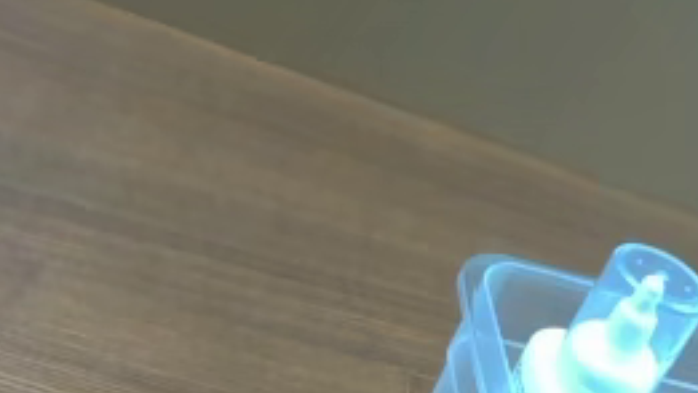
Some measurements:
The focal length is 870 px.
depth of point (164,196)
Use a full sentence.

Seen from the camera, point (164,196) lies at a depth of 43.7 centimetres.

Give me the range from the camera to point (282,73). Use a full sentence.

The z-distance from the camera to point (282,73) is 60.3 centimetres.

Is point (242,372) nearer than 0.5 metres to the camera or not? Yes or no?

Yes

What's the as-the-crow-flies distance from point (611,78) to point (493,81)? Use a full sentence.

The 3D distance between point (611,78) and point (493,81) comes to 8.4 centimetres.

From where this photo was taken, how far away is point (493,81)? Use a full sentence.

The z-distance from the camera to point (493,81) is 60.9 centimetres.

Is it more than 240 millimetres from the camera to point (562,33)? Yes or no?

Yes

